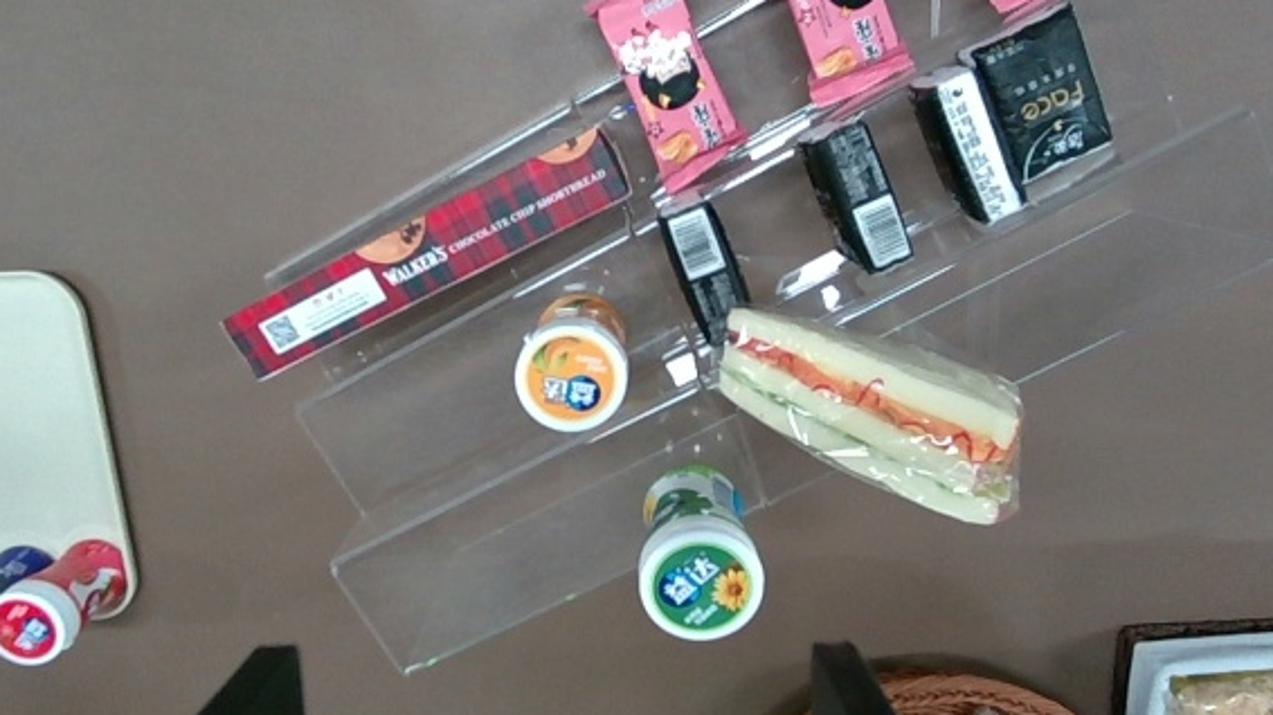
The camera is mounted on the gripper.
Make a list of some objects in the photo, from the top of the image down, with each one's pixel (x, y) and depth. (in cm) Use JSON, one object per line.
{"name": "small black box", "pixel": [849, 180], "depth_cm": 41.9}
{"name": "red plaid box", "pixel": [552, 192], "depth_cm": 45.8}
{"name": "white round object", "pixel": [610, 378], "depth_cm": 42.2}
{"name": "wrapped sandwich", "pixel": [936, 432], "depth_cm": 35.2}
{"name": "white round object", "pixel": [700, 576], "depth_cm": 37.9}

